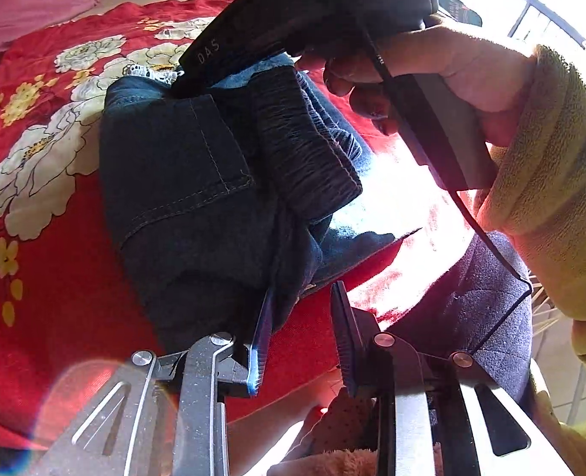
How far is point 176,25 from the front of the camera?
27.4cm

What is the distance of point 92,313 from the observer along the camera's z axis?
0.334ft

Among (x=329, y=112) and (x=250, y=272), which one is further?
(x=329, y=112)

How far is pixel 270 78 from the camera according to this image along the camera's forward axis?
5.00 inches

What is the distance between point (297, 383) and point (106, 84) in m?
0.307

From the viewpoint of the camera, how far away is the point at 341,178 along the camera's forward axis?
0.119 metres

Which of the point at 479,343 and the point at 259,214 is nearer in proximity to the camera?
the point at 259,214

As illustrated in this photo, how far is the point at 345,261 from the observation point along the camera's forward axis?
0.147 meters

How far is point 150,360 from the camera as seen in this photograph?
6.6 cm

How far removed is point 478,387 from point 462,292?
191mm

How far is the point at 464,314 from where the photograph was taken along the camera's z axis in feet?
0.644

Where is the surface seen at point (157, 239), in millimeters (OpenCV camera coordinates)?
(-61, 1, 107)

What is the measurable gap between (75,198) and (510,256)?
0.372 m

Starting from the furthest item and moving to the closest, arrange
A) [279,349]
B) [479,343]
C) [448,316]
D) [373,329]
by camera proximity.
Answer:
[448,316] > [479,343] > [279,349] > [373,329]

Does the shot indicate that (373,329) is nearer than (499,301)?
Yes

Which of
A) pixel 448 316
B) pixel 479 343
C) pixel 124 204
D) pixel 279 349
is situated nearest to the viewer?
pixel 124 204

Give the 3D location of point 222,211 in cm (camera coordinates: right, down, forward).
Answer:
(-3.2, -1.2, 11.5)

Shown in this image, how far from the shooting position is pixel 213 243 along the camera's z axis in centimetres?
11.2

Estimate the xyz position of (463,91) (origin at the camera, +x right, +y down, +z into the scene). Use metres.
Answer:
(0.073, -0.063, 0.082)

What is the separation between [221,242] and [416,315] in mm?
197

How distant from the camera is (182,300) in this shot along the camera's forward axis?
10.8cm

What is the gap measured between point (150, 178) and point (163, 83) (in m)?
0.094

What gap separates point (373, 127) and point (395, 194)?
0.261 feet
